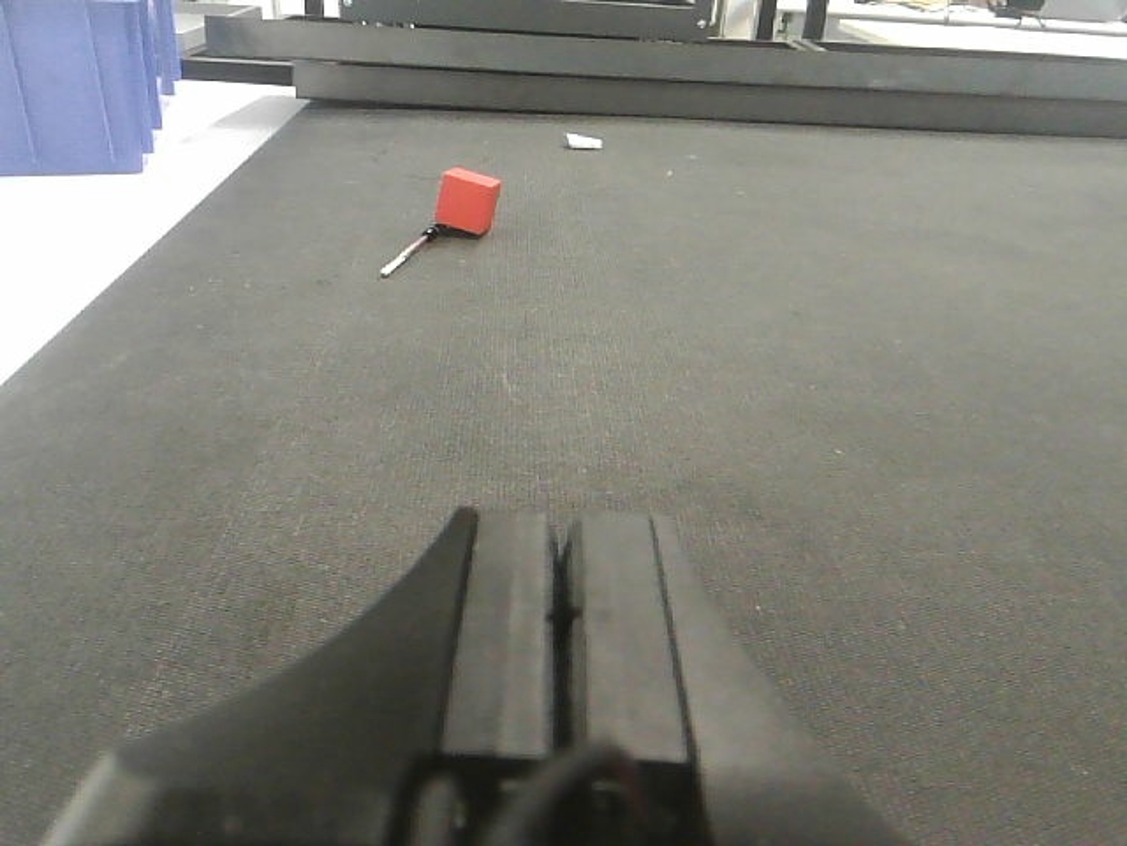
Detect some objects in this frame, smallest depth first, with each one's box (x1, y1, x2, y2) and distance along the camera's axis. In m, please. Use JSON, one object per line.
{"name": "red cube", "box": [435, 167, 502, 236], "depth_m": 0.613}
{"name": "blue plastic bin", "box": [0, 0, 178, 174], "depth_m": 0.742}
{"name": "small white object", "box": [565, 132, 604, 150], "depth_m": 0.875}

